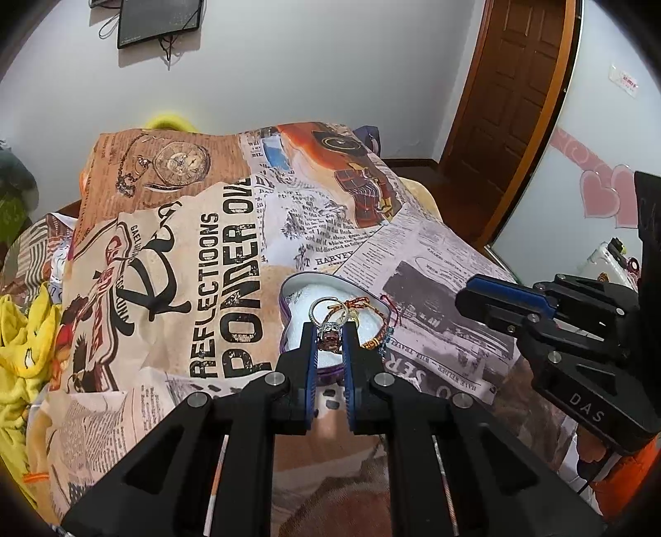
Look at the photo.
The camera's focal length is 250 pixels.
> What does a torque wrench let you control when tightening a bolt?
The amount of torque applied
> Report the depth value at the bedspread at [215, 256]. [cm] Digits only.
26.3
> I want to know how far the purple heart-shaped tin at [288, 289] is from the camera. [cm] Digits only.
23.1
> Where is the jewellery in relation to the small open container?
Inside it
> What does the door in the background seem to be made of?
Wood
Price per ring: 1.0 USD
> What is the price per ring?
The price per ring is 1.0 USD.
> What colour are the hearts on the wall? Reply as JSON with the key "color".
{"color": "pink"}
